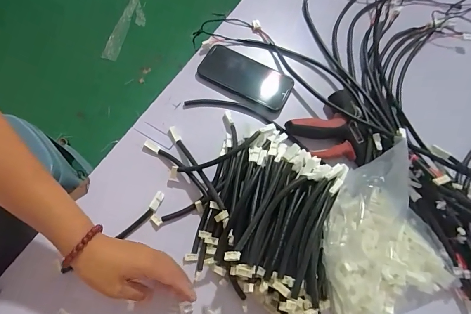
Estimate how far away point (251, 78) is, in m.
0.557
